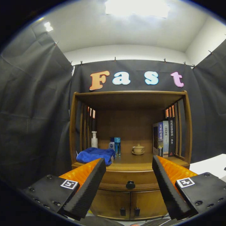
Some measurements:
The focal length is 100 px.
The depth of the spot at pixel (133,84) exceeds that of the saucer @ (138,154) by 69.1 cm.
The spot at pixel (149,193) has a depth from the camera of 28.6 cm.
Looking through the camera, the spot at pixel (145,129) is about 75.1 cm away.
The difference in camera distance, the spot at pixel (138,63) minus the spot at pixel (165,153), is 92.6 cm.
